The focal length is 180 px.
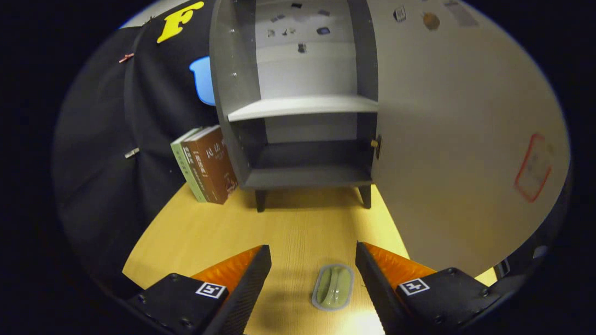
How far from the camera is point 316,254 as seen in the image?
377mm

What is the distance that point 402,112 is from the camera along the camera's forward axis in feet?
0.823

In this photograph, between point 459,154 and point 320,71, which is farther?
point 320,71

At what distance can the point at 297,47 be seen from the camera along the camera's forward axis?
1.647 feet

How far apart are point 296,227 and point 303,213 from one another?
6.4 cm

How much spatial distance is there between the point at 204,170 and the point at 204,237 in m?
0.240

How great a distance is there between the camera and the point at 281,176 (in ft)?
1.672

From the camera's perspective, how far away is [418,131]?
210 mm

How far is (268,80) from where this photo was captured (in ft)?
1.911

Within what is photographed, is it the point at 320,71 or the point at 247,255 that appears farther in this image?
the point at 320,71

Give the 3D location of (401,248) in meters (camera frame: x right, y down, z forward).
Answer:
(0.256, 0.239, 0.341)

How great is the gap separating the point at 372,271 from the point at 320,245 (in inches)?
14.01

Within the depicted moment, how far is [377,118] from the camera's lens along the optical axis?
37.1 centimetres

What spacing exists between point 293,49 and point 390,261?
714 millimetres

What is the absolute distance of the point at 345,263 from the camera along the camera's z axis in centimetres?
33.8

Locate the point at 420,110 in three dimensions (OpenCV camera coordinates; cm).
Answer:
(17.3, -9.6, 19.3)

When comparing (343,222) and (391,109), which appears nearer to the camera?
(391,109)
